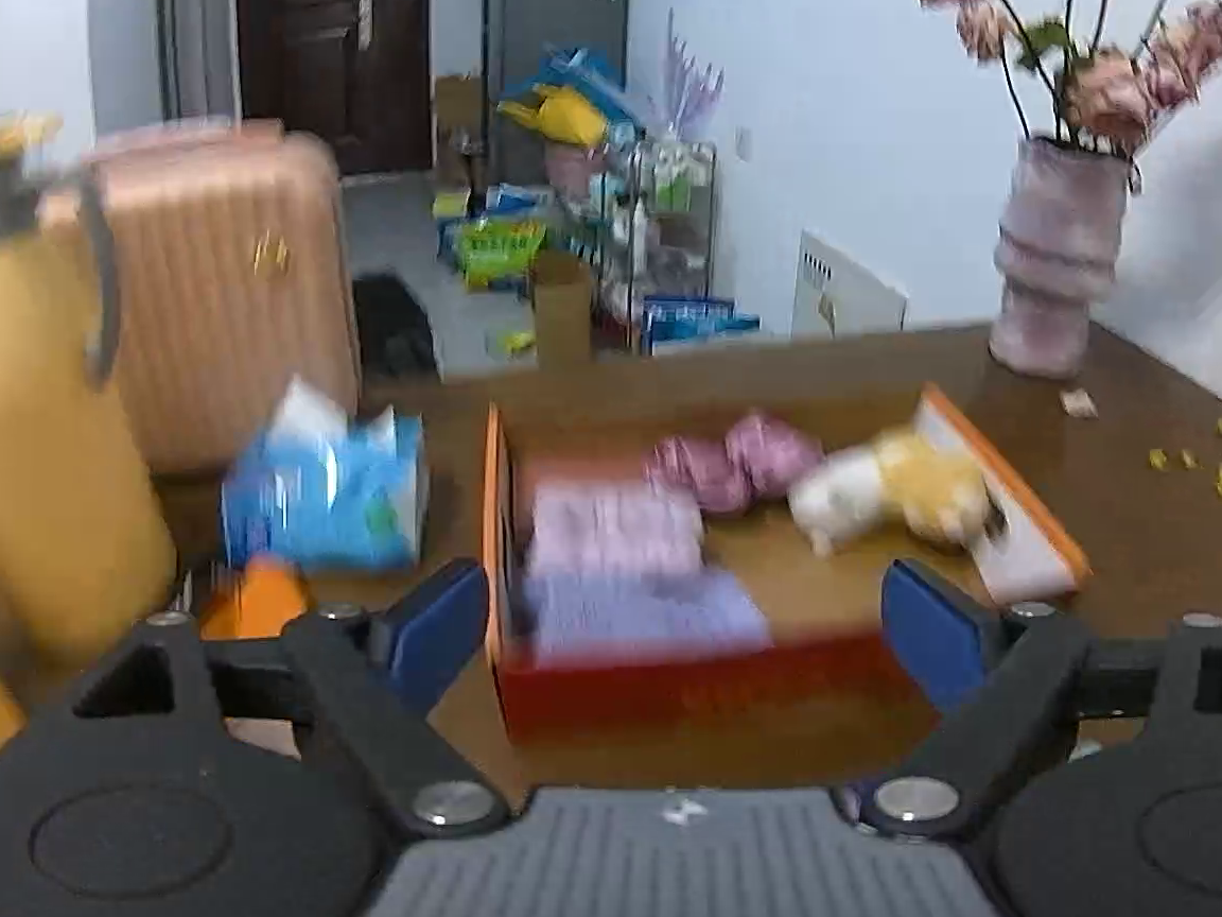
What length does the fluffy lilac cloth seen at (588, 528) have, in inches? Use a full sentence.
The true length of the fluffy lilac cloth seen at (588, 528), not its pixel size, is 3.9 inches.
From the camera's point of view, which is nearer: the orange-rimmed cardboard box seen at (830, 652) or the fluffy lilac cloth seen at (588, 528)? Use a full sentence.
Of the orange-rimmed cardboard box seen at (830, 652) and the fluffy lilac cloth seen at (588, 528), the lower depth value goes to the orange-rimmed cardboard box.
